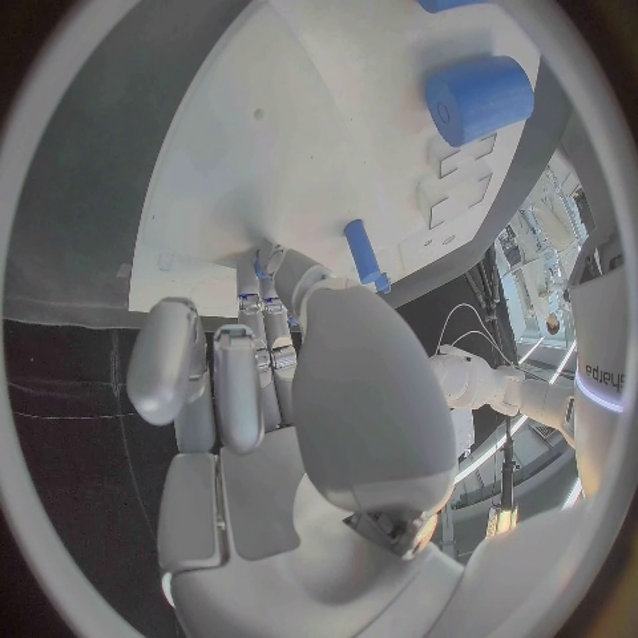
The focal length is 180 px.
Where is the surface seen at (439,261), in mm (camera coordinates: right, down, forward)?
(274, -99, 327)

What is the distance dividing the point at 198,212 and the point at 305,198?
0.068m

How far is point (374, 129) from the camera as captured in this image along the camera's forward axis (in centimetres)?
7.5

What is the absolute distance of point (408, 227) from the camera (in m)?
0.173

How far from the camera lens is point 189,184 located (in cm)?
7.1

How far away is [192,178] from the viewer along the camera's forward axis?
69 mm

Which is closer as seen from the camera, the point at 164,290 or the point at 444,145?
the point at 444,145

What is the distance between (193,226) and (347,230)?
110 millimetres

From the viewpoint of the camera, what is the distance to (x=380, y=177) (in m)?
0.107

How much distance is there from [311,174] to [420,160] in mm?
81

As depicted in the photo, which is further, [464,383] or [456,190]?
[464,383]

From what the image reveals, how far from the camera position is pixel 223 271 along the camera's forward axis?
0.152 meters

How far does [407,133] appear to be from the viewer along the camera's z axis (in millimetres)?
78

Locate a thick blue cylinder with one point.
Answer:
[479,97]

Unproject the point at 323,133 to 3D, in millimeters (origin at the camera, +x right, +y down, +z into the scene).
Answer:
(5, -76, 74)

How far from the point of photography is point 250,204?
99 mm

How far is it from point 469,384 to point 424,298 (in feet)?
1.479

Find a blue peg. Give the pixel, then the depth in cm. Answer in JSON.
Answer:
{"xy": [362, 254], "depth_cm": 12.2}

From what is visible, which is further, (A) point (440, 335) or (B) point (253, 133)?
(A) point (440, 335)
